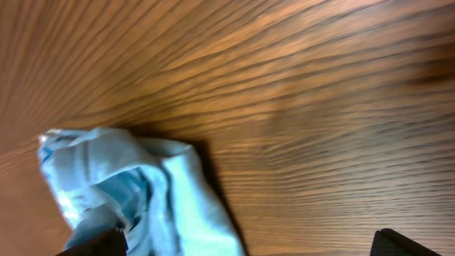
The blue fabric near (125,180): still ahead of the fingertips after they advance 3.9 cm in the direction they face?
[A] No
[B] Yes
B
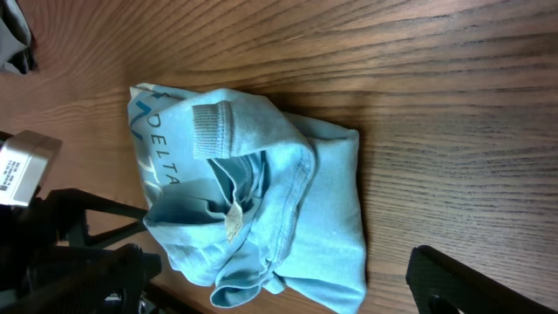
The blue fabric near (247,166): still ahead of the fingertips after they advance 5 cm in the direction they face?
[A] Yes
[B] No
A
